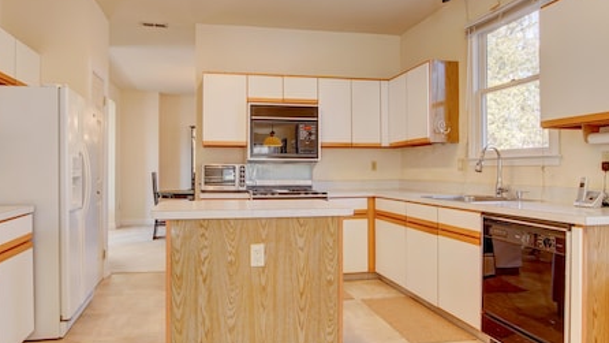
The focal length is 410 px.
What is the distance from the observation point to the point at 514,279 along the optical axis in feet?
8.40

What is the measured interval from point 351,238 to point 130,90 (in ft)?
19.6

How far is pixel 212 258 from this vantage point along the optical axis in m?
2.07

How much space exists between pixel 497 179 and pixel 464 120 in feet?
2.41

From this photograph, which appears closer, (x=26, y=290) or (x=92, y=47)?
(x=26, y=290)

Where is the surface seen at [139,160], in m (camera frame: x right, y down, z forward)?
(-3.36, -0.22, 7.99)

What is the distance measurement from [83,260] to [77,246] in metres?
0.22

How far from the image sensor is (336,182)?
4.80 m

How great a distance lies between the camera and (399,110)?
441 cm

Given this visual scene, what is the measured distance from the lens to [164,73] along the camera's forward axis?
21.7 feet

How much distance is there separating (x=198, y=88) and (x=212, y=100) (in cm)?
51

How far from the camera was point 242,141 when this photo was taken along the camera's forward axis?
13.7ft

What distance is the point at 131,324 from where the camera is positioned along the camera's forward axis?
2.96m

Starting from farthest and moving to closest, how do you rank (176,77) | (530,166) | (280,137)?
(176,77)
(280,137)
(530,166)

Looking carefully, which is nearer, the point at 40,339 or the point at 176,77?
the point at 40,339

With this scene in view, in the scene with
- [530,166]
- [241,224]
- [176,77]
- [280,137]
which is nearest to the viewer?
[241,224]

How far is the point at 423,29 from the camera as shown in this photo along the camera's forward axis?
4.54 m

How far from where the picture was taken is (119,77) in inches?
268

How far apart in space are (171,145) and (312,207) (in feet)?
22.5

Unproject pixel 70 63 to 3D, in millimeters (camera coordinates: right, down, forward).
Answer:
(-2106, -969, 3446)

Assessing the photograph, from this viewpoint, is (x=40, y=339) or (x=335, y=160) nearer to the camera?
(x=40, y=339)

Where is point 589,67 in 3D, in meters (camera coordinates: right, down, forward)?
(1.58, -0.58, 2.41)

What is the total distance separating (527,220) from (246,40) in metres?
3.36
